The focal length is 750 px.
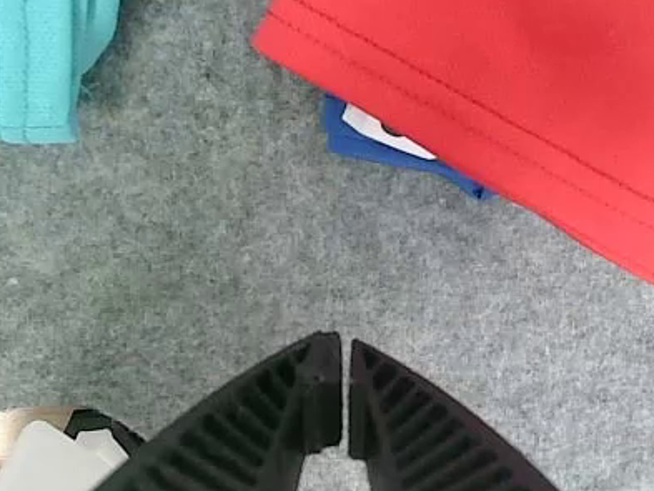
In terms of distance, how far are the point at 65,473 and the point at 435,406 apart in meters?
0.167

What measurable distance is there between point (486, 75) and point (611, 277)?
0.116 metres

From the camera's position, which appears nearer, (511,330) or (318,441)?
(318,441)

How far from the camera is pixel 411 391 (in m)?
0.115

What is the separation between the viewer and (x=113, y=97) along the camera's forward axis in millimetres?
231

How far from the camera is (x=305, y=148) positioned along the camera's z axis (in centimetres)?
24.0

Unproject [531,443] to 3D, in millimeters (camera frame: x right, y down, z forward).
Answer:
(76, 74, 276)

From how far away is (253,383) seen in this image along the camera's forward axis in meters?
0.117

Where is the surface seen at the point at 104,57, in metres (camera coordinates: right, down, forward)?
(-0.065, -0.056, 0.228)

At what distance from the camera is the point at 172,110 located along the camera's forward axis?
23.4cm

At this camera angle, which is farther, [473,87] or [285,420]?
[473,87]

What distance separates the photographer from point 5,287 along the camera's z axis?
9.53 inches

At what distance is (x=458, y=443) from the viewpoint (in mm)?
103

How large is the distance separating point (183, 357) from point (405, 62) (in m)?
0.126

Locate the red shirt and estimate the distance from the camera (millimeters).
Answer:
(561, 15), 177 millimeters

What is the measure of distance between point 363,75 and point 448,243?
0.084 metres

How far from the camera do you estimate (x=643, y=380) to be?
0.274 m

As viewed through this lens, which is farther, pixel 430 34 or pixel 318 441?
pixel 430 34
